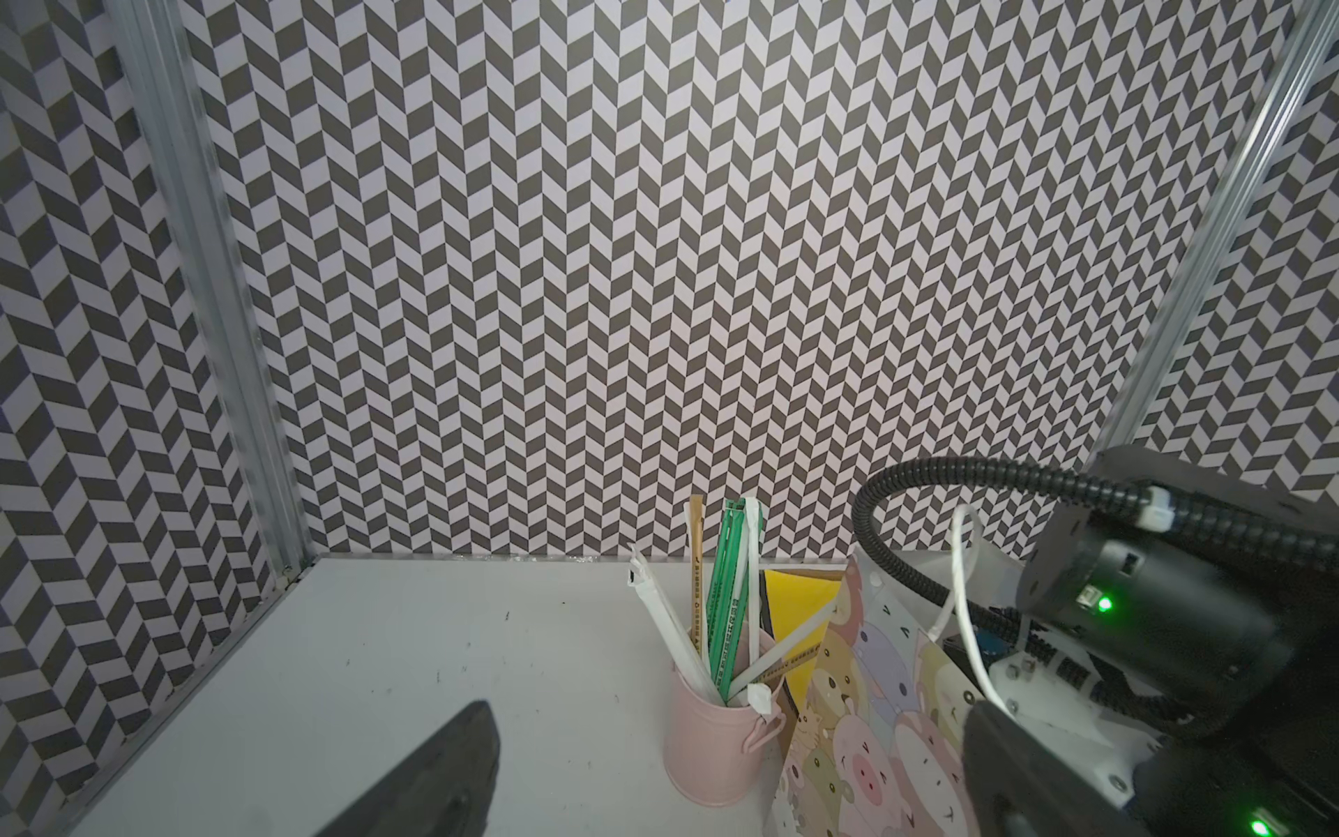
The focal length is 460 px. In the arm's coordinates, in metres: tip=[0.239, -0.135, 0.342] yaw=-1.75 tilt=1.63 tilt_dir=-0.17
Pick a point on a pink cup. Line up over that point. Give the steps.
Pink cup: at (718, 736)
Going straight down, the gripper lands: below the image
Error right in the image ≈ 0.040 m
Error up in the image ≈ 0.194 m
Image right, in the arm's axes = (cos(yaw), sin(yaw)) = (cos(-1.75), sin(-1.75)) = (-0.178, -0.984)
Image up, in the arm's axes = (-sin(yaw), cos(yaw)) = (0.984, -0.178)
Move = error right · image right + error up · image up = 0.040 · (-0.178, -0.984) + 0.194 · (0.984, -0.178) = (0.184, -0.074) m
New position = tip + move = (0.239, -0.135) + (0.184, -0.074) = (0.423, -0.209) m
Length of the move = √(0.184² + (-0.074)²) = 0.198 m
Lined up to begin with (within 0.02 m)? 0.198 ≥ 0.02, so no
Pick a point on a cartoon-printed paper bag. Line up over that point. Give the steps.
Cartoon-printed paper bag: at (886, 754)
Going straight down, the gripper lands: below the image
Error right in the image ≈ 0.029 m
Error up in the image ≈ -0.010 m, ignoring height (the point only appears above the landing spot because of the viewpoint)
Image right, in the arm's axes = (cos(yaw), sin(yaw)) = (cos(-1.75), sin(-1.75)) = (-0.178, -0.984)
Image up, in the arm's axes = (-sin(yaw), cos(yaw)) = (0.984, -0.178)
Move = error right · image right + error up · image up = 0.029 · (-0.178, -0.984) + (-0.010) · (0.984, -0.178) = (-0.015, -0.027) m
New position = tip + move = (0.239, -0.135) + (-0.015, -0.027) = (0.224, -0.162) m
Length of the move = √((-0.015)² + (-0.027)²) = 0.031 m
Lined up to begin with (within 0.02 m)? 0.031 ≥ 0.02, so no
